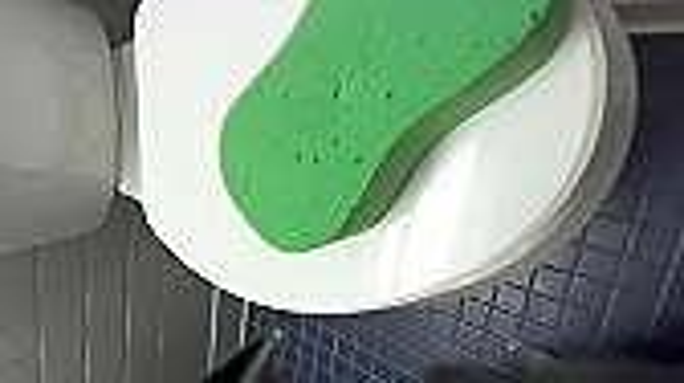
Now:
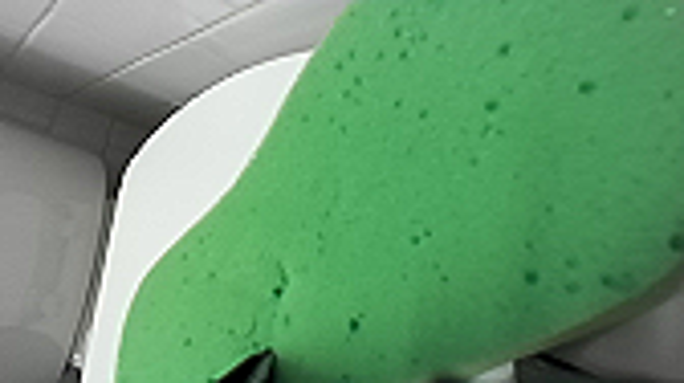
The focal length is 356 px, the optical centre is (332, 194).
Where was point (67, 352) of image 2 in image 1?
[111, 181]
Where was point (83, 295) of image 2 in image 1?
[112, 137]
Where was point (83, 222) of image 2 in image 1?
[94, 74]
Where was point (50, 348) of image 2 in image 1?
[98, 178]
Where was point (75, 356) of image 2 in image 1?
[118, 185]
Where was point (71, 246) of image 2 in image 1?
[90, 96]
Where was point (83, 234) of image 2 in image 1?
[97, 85]
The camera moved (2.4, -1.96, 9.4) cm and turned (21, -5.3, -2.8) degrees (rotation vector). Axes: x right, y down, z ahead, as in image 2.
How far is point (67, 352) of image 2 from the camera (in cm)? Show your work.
Match in image 1: (111, 181)
Lens distortion: small
Corrected for the turn = (111, 181) rotated by (-21, 5.3, 2.8) degrees = (143, 303)
Parallax in x = 143 - 67 = 76 px
Pixels from centre = 143 - 332 = -189 px
Depth = (focal length · move right - pixels from centre · move ahead) / parallax = (356 · 2.4 - (-189) · 9.4) / 76 = (854.4 - (-1776.6)) / 76 = 2631 / 76 = 34.6 cm
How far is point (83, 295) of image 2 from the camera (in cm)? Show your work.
Match in image 1: (112, 137)
Lens distortion: small
Corrected for the turn = (112, 137) rotated by (-21, 5.3, 2.8) degrees = (154, 259)
Parallax in x = 154 - 83 = 71 px
Pixels from centre = 154 - 332 = -178 px
Depth = (focal length · move right - pixels from centre · move ahead) / parallax = (356 · 2.4 - (-178) · 9.4) / 71 = (854.4 - (-1673.2)) / 71 = 2527.6 / 71 = 35.6 cm
